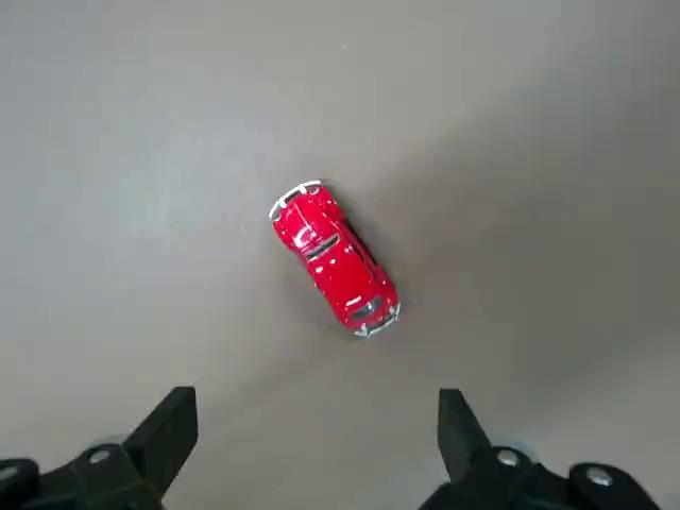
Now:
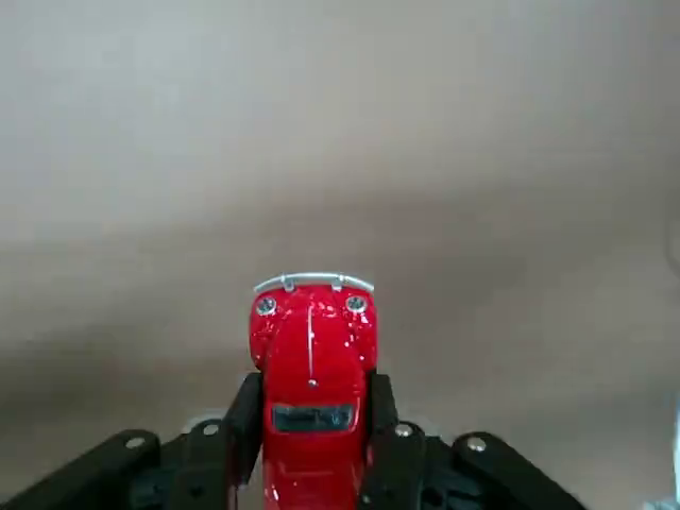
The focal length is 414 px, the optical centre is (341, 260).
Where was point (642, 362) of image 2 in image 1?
out of view
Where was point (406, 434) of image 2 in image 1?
on the gripper
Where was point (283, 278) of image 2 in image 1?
moved
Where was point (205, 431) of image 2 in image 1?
on the gripper
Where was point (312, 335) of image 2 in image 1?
moved
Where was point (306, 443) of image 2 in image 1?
moved
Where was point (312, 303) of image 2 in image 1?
moved
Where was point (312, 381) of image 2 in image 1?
moved
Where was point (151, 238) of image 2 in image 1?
[331, 467]
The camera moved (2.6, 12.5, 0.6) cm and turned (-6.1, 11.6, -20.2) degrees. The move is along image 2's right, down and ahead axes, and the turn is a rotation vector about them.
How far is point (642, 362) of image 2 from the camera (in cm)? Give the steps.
Same point in image 1: out of view, so can't triangulate
Estimated depth ~ 41.6 cm
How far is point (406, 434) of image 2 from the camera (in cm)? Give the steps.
Same point in image 1: it moves with the camera, so can't triangulate
Estimated depth ~ 10.5 cm
